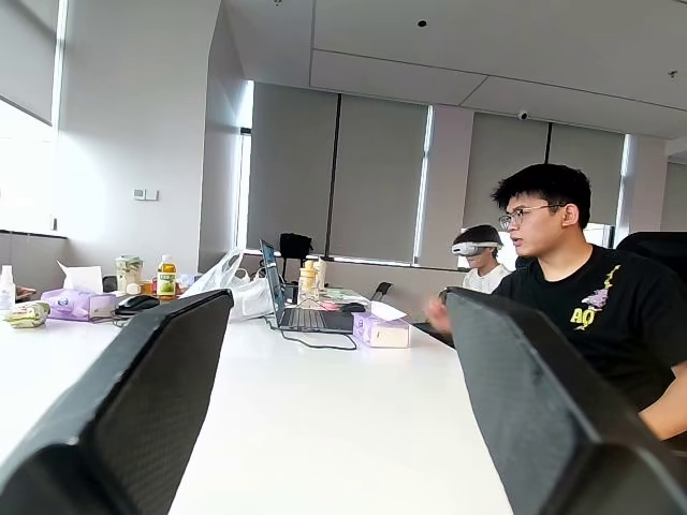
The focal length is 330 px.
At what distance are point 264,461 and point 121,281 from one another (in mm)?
1157

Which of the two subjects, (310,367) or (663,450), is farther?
(310,367)

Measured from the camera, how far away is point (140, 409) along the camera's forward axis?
0.200ft

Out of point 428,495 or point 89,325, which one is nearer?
point 428,495

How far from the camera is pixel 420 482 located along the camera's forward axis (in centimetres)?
28.7

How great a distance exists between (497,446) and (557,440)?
0.070 feet

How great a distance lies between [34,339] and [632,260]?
1.286m

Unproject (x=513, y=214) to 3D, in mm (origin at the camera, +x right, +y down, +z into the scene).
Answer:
(468, -172, 886)

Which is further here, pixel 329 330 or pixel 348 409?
pixel 329 330

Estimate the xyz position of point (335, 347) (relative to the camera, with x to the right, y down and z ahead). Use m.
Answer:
(-0.012, 0.151, 0.702)

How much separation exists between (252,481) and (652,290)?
0.881m

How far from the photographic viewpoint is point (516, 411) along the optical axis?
0.067m

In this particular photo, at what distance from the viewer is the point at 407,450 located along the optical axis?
33.3cm

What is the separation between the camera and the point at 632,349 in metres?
0.736

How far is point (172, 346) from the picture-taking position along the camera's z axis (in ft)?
0.230

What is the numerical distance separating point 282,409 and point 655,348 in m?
0.798

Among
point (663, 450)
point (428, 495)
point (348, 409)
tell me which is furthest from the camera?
point (348, 409)

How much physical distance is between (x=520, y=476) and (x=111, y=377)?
8.1 centimetres

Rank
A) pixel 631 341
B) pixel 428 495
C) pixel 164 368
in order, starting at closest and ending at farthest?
1. pixel 164 368
2. pixel 428 495
3. pixel 631 341

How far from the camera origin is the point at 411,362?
0.642 meters

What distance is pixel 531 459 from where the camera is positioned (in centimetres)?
6.2

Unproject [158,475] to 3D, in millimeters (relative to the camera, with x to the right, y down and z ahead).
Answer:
(-37, 40, 66)

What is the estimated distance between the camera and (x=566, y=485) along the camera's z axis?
5.3cm
